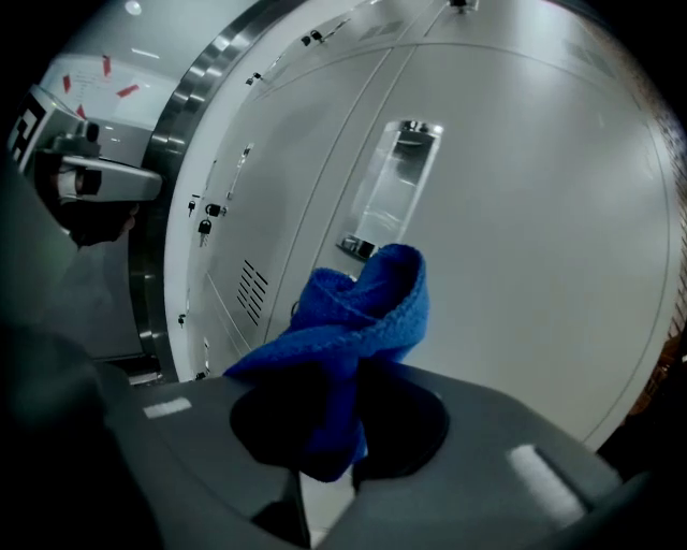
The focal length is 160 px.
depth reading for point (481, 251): 6.9 cm
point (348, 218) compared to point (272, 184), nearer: point (348, 218)
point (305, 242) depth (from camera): 13.2 cm
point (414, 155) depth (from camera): 8.6 cm
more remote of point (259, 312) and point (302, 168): point (259, 312)
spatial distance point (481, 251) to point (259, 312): 20.3 cm
